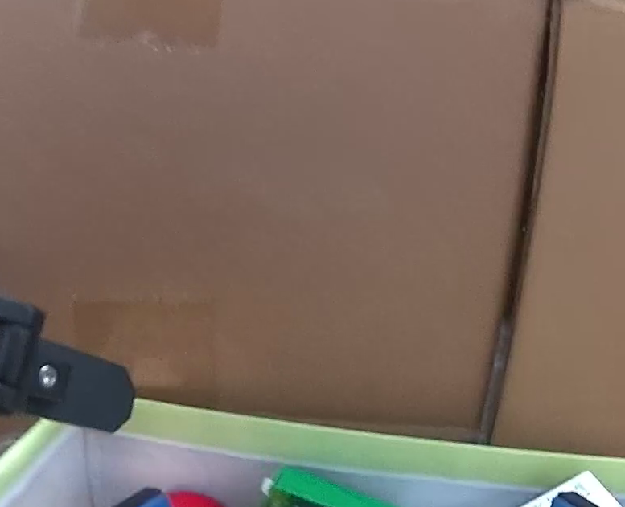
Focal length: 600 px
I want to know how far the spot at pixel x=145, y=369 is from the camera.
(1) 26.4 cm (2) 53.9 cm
(1)
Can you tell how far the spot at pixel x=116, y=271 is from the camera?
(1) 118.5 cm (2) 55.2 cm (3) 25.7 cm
(3)
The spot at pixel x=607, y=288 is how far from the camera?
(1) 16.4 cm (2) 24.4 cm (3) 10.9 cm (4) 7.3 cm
(2)
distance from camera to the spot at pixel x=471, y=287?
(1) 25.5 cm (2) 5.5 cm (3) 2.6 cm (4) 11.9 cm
(1)
